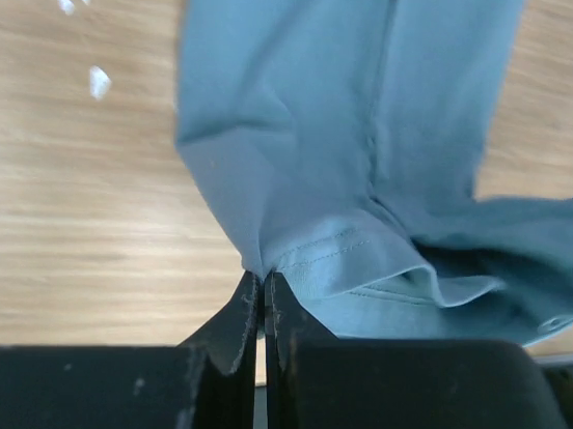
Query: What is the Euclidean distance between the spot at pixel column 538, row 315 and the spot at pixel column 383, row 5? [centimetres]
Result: 21.3cm
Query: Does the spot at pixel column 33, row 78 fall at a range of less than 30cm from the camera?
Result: Yes
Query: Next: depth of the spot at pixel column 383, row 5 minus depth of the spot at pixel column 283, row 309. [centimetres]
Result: 17.2cm
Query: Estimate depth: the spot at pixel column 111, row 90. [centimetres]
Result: 23.5cm
